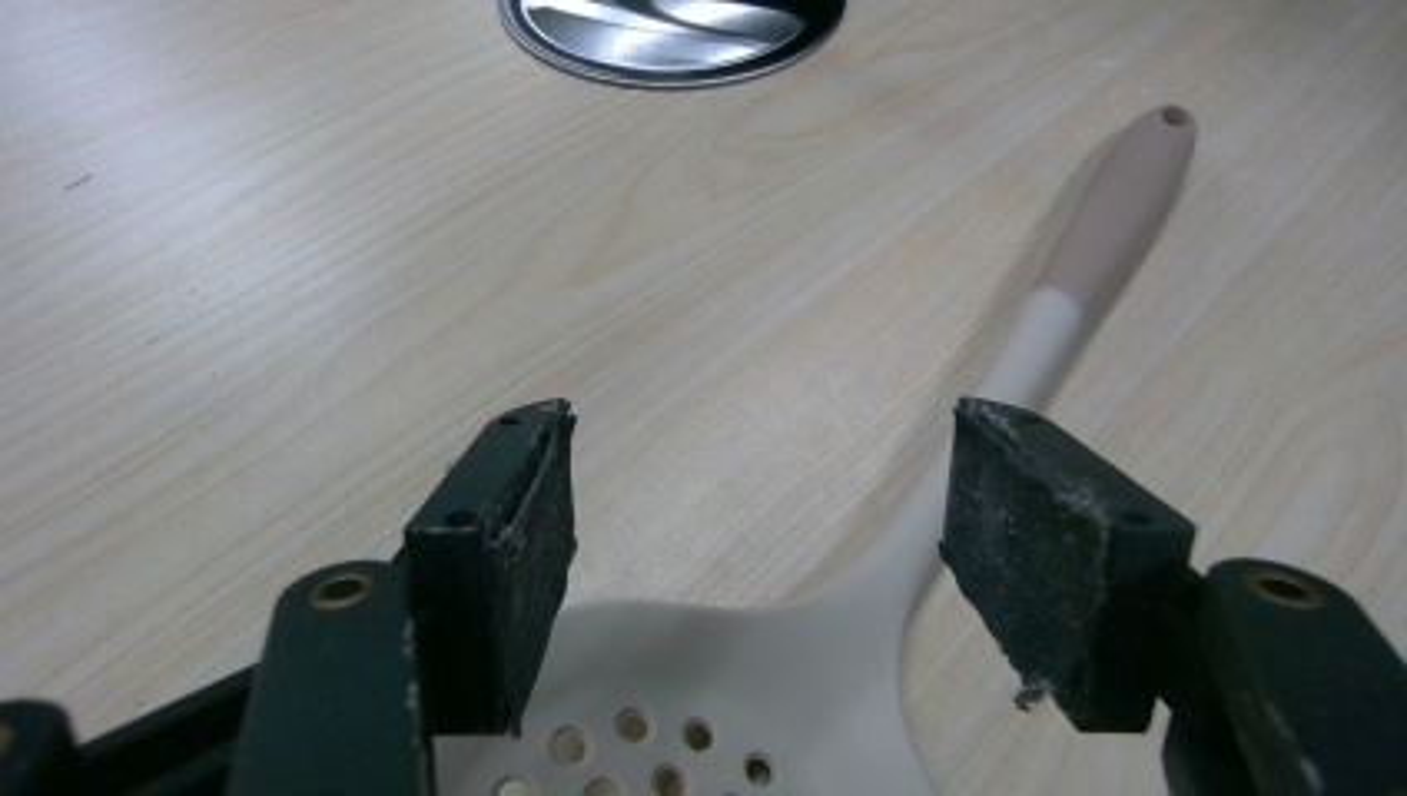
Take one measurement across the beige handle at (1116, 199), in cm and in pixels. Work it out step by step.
Actual span: about 2.5 cm
Endpoints: (1090, 186), (1159, 220)
Span in pixels = sqrt((1159 - 1090)^2 + (220 - 186)^2) = 77 px
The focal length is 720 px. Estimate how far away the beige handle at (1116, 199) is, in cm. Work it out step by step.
Depth = focal length * actual span / span in pixels = 720 * 2.5 / 77 = 23.4 cm
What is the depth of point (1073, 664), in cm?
7.3
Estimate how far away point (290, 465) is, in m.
0.173
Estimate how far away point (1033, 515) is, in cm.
8.0
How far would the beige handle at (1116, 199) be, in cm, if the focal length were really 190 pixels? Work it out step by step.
Depth = focal length * actual span / span in pixels = 190 * 2.5 / 77 = 6.2 cm
